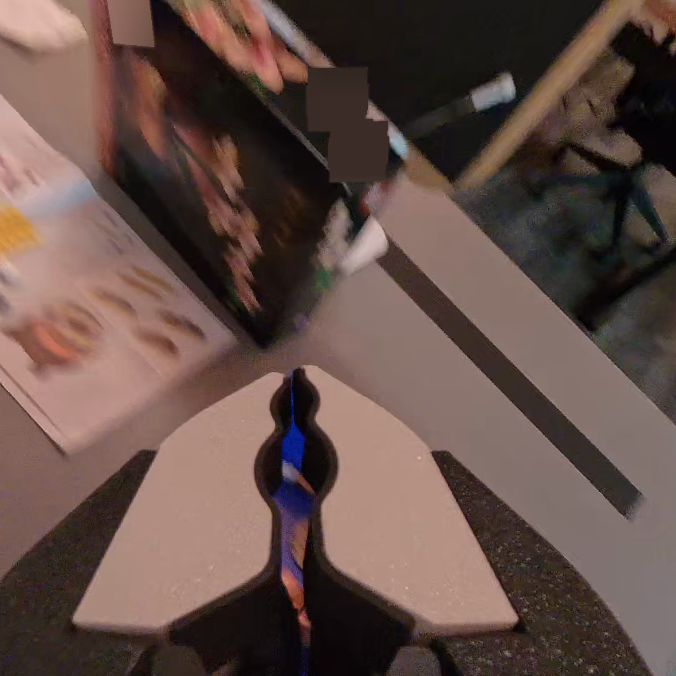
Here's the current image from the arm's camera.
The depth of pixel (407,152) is 0.394 m.
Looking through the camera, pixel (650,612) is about 0.443 m away.
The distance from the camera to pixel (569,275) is 1.985 m.
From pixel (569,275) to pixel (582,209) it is 0.475 m.
